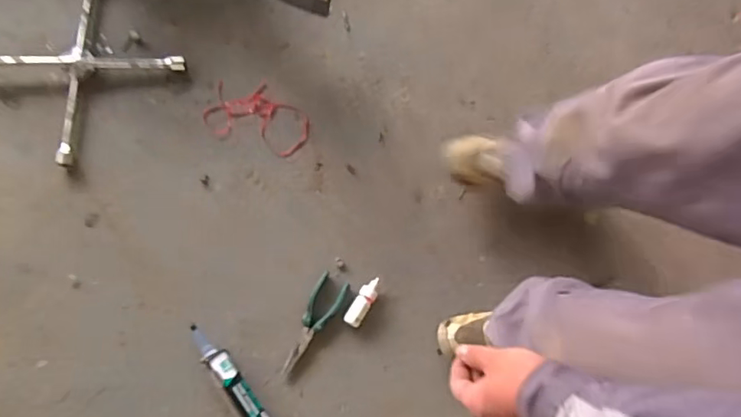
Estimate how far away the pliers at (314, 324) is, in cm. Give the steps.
Edge pixels: (342, 280), (285, 380)
True size across the view ≈ 20.7 cm
Apparent size = √((342 - 285)² + (380 - 280)²) = 115 px
Focal length ≈ 540 px
Distance from the camera = focal length · true size / apparent size = 540 · 20.7 / 115 = 97.2 cm
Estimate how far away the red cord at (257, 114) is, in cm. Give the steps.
Edge pixels: (206, 107), (308, 142)
True size across the view ≈ 21.7 cm
Apparent size = √((308 - 206)² + (142 - 107)²) = 108 px
Distance from the camera = focal length · true size / apparent size = 540 · 21.7 / 108 = 108.5 cm
